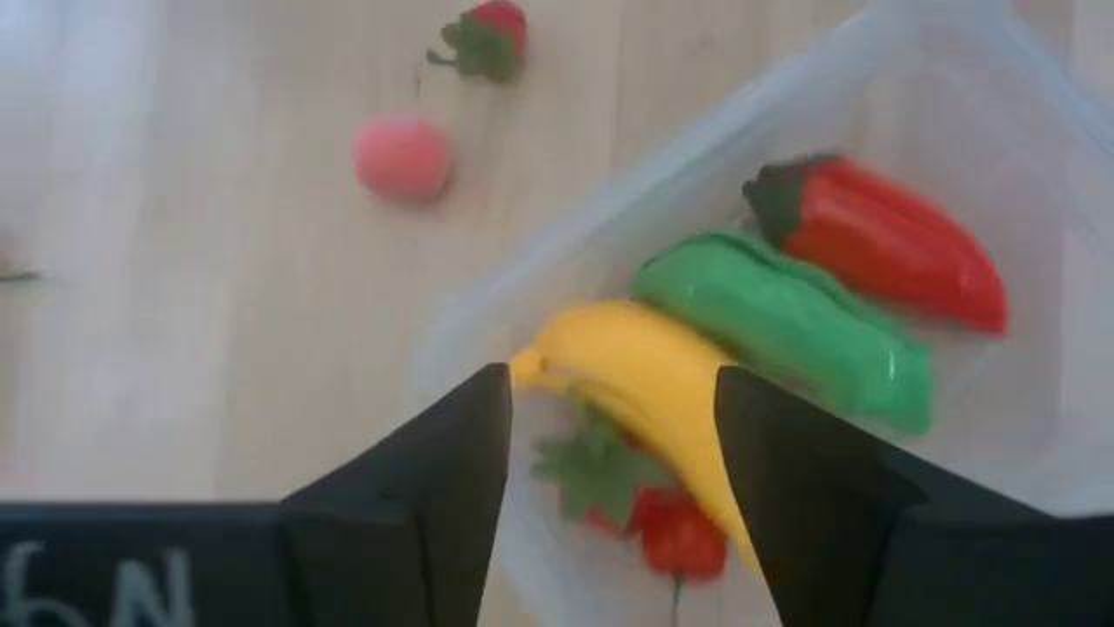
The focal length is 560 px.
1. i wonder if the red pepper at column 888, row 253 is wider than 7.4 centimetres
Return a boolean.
False
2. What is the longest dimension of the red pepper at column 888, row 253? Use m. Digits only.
0.077
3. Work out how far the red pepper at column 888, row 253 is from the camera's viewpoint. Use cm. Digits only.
15.4
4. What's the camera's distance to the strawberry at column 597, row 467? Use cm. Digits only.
15.7
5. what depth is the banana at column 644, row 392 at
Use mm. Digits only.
155
